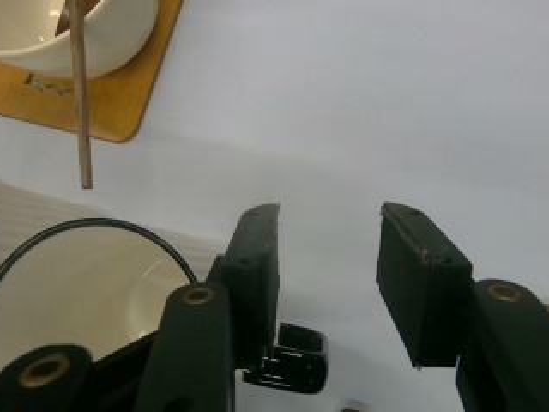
In terms of depth, which comes first from the camera: the spot at (134, 179) or the chopstick near (81, 95)?
Answer:
chopstick near (81, 95)
How much deeper does the spot at (74, 21) sit in the image than the spot at (277, 357), in millimetres? Leave out the unit.
Answer:
51
Let me know the depth of the spot at (223, 169). I need it in millimetres. Leave out the unit.
Answer:
233
Range to the spot at (368, 242), in millimetres? Leave out the unit.
Answer:
208
Where along the depth axis is the spot at (369, 225), counting from the camera, in millimetres? Leave out the unit.
Answer:
210
Depth of the spot at (364, 284) from the viewer, in millimetres? Leave out the unit.
Answer:
205
Straight-line distance, the spot at (368, 242) to the chopstick near (81, 95), in millimetres? Leave out the unit.
Answer:
161
